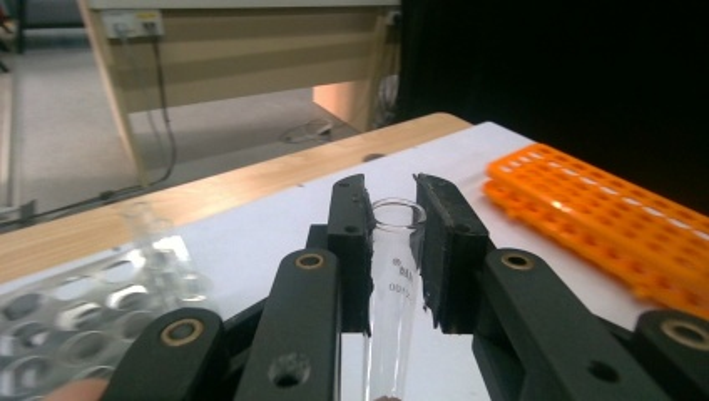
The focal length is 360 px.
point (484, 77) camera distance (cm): 134.7
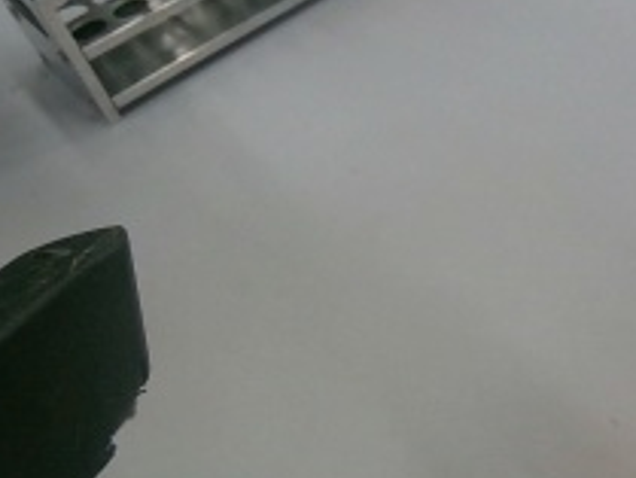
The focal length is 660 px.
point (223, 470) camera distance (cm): 22.0
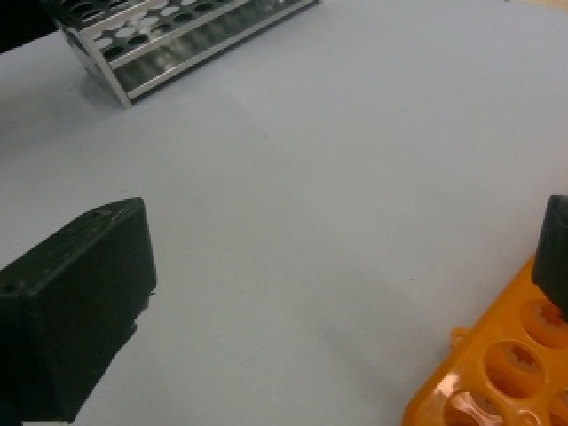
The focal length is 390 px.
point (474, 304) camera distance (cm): 18.7
